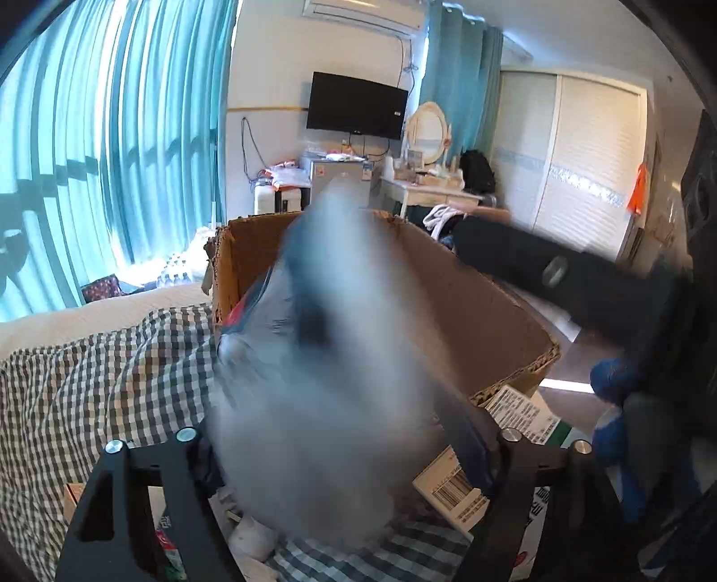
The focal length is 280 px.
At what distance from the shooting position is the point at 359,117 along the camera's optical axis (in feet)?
5.276

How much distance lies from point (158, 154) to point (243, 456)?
6.976 ft

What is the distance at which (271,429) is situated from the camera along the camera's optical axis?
7.6 centimetres

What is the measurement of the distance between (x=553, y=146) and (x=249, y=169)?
2296mm

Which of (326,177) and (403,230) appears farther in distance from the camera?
(326,177)

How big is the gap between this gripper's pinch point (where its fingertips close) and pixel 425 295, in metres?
0.214

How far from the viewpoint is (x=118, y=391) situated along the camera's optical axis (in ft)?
0.764

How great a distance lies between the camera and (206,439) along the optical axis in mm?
75

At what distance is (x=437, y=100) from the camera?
1.647 metres

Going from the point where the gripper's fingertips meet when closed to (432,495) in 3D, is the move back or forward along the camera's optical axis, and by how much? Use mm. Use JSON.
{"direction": "back", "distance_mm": 23}

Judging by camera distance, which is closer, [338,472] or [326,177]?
[338,472]

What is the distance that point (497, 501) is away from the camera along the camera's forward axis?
0.048m

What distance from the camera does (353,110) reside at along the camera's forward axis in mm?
1559

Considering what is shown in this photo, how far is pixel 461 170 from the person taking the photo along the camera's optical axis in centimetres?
200.6

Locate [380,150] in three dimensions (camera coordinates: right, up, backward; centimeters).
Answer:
(25.2, 119.0, -184.6)

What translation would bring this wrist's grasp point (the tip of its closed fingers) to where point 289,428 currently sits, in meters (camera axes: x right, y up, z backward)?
(-0.017, -0.002, 0.055)

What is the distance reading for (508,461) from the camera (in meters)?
0.063

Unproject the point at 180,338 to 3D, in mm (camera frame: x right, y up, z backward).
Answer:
(-218, -42, -313)

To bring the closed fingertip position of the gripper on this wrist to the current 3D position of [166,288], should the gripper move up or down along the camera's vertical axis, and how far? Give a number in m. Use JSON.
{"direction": "up", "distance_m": 0.071}

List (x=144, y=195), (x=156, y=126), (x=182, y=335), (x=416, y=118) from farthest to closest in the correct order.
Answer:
1. (x=416, y=118)
2. (x=144, y=195)
3. (x=156, y=126)
4. (x=182, y=335)

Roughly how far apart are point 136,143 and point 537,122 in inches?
119.47

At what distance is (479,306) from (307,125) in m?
1.816

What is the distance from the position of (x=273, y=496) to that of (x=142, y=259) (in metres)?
2.347

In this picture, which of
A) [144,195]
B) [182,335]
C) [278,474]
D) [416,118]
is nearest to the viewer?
[278,474]

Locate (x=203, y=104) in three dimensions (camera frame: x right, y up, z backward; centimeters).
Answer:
(-96.4, 135.6, -129.2)

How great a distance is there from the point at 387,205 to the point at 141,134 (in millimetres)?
1919
